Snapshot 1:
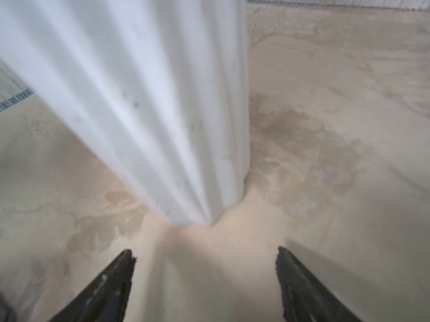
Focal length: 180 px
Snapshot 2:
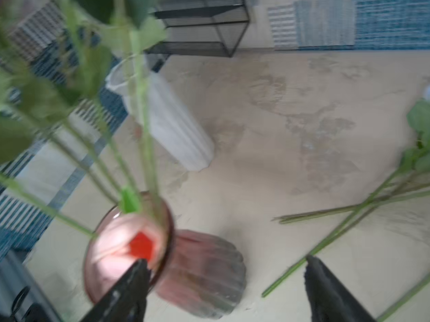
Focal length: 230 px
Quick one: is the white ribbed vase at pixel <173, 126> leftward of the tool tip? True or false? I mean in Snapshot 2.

True.

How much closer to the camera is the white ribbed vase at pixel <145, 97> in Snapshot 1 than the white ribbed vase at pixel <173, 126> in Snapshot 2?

35.0 cm.

